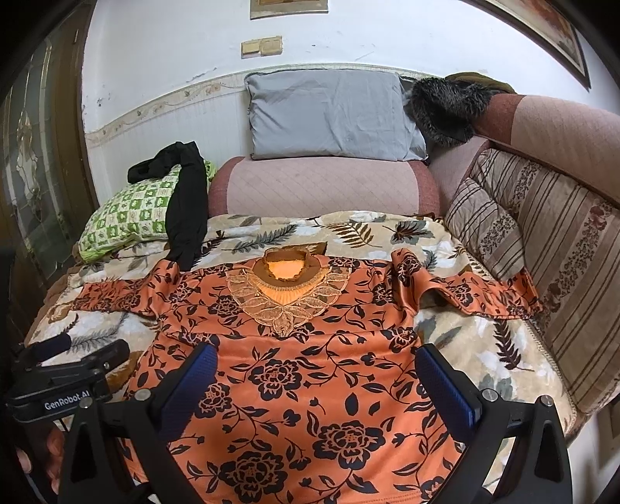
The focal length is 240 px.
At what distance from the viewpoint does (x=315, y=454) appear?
21.2 centimetres

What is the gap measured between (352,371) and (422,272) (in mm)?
214

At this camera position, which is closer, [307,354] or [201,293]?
[307,354]

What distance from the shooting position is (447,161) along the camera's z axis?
723mm

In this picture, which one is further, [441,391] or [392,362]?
[392,362]

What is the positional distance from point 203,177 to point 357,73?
26.85 inches

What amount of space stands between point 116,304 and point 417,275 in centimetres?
61.9

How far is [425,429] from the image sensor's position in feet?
0.73

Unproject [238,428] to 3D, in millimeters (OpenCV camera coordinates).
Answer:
(-95, 197, 246)

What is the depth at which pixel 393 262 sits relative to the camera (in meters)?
0.49

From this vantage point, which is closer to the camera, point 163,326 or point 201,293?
point 163,326

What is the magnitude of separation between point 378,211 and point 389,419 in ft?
2.00

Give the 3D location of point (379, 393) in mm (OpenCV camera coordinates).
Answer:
(89, 163, 285)

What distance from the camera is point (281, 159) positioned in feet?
2.52

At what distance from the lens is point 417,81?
24.28 inches

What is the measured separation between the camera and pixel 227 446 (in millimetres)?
221

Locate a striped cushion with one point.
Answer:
(543, 252)

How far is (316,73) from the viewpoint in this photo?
64.6 centimetres
